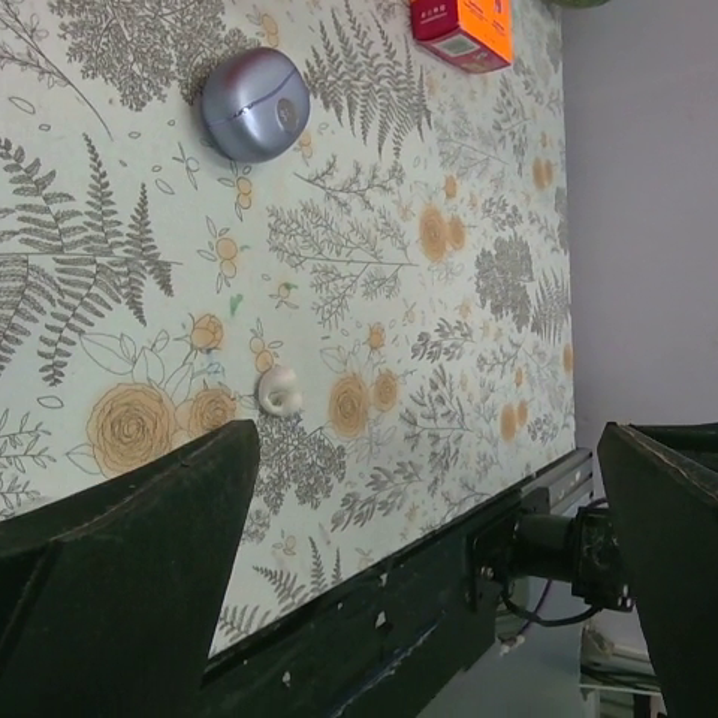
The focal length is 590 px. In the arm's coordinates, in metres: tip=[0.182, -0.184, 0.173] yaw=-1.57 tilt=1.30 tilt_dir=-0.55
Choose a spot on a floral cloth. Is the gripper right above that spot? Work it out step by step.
Floral cloth: pixel (388, 261)
Spot straight below the gripper: (69, 426)
Gap right in the picture ≈ 0.212 m
Gap up in the picture ≈ 0.113 m
Picture right, in the arm's axes = (cos(yaw), sin(yaw)) = (cos(-1.57), sin(-1.57)) = (0.001, -1.000)
Picture up, in the arm's axes = (-sin(yaw), cos(yaw)) = (1.000, 0.001)
Move = gap right × picture right + gap up × picture up = 0.212 × (0.001, -1.000) + 0.113 × (1.000, 0.001) = (0.113, -0.212) m
Target = tip + move = (0.182, -0.184) + (0.113, -0.212) = (0.295, -0.396) m
Length of the move = √(0.113² + (-0.212)²) = 0.240 m
Lined up (within 0.02 m)? 0.240 ≥ 0.02, so no
